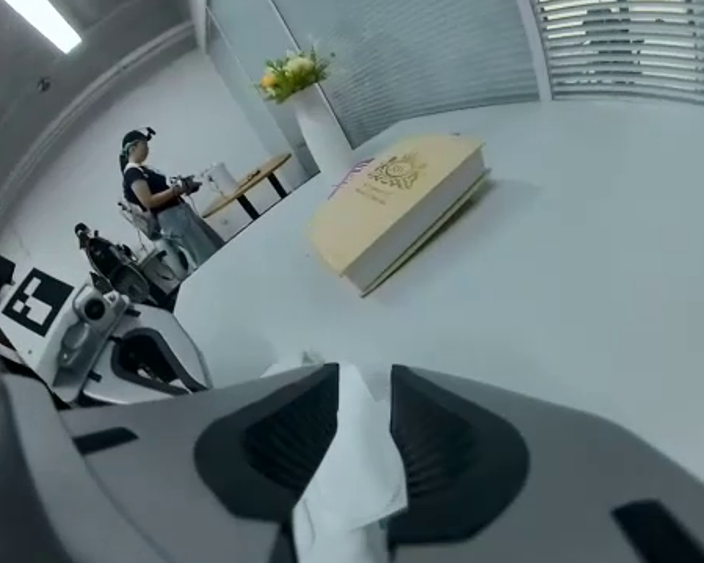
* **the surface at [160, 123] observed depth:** 224 cm.
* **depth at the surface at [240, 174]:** 294 cm.
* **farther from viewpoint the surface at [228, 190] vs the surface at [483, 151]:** The surface at [228, 190].
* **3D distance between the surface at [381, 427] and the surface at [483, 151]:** 43 cm.
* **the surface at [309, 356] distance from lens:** 23 cm.
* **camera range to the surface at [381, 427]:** 16 cm.
